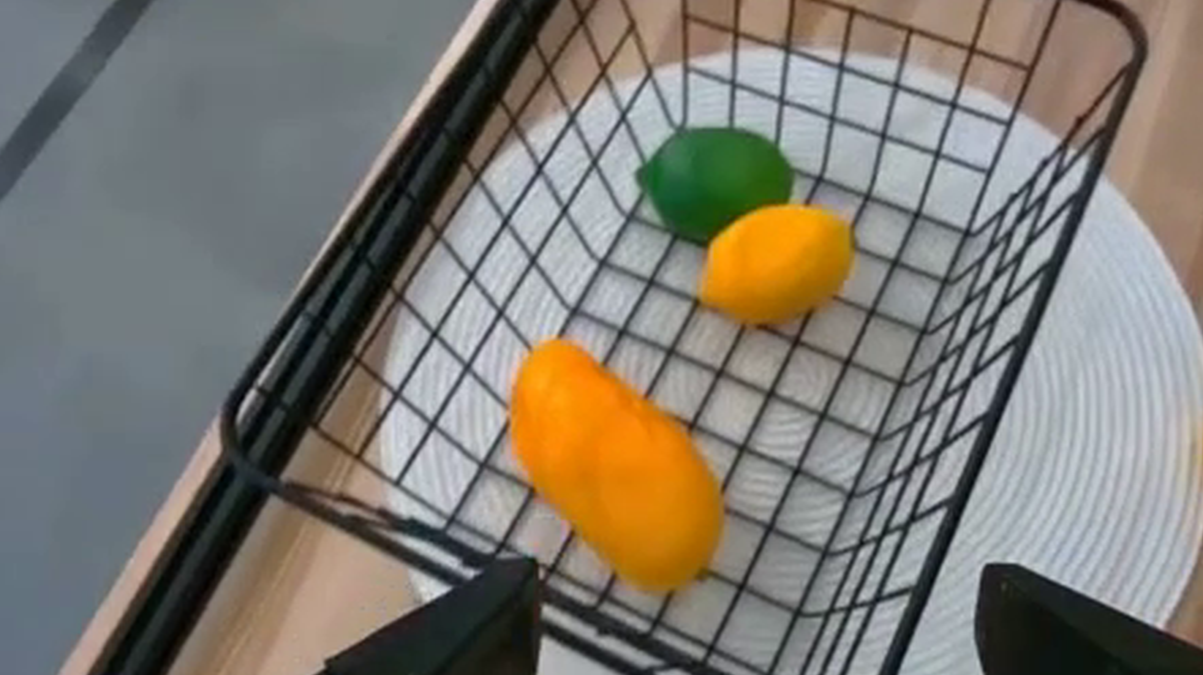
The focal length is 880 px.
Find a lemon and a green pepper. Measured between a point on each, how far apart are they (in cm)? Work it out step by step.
Lemon: at (777, 262), depth ~ 36.7 cm
Green pepper: at (714, 175), depth ~ 39.4 cm
Offset in the image plane ~ 5.2 cm
Depth offset = 39.4 - 36.7 = 2.7 cm
Total distance = sqrt(offset in the image plane**2 + depth offset**2) = sqrt(5.2**2 + 2.7**2) = 5.9 cm
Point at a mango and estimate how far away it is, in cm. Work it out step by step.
Location: (613, 464)
Edge pixels: (517, 368), (712, 562)
Size in the image = sqrt((712 - 517)**2 + (562 - 368)**2) = 275 px
Actual size ~ 11.1 cm
Distance from the camera = focal length * actual size / size in the image = 880 * 11.1 / 275 = 35.5 cm
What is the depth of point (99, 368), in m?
1.458
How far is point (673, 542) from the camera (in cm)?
33.8
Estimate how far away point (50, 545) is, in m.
1.364
